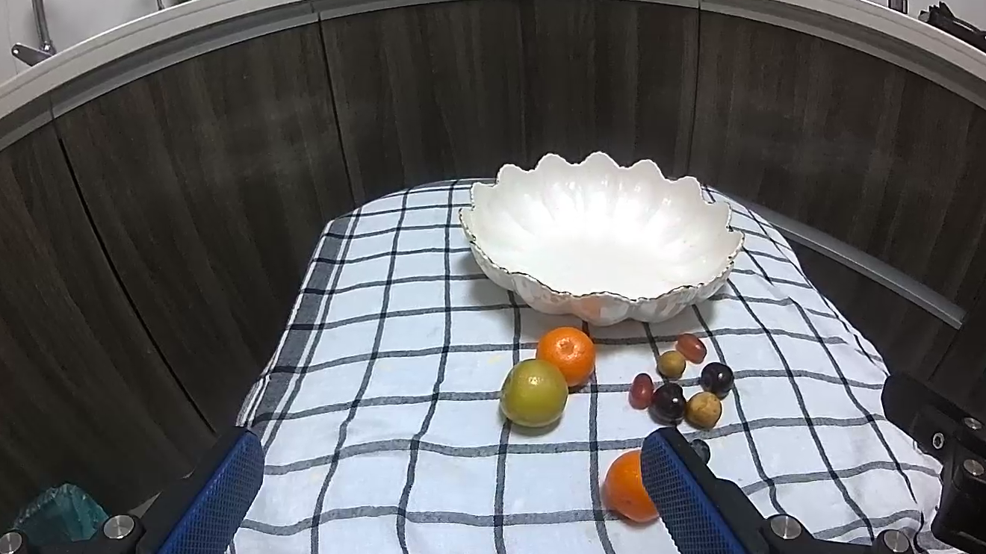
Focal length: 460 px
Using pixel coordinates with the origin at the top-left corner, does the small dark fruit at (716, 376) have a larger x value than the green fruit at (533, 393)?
yes
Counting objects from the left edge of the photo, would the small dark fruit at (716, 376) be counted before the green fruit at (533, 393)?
no
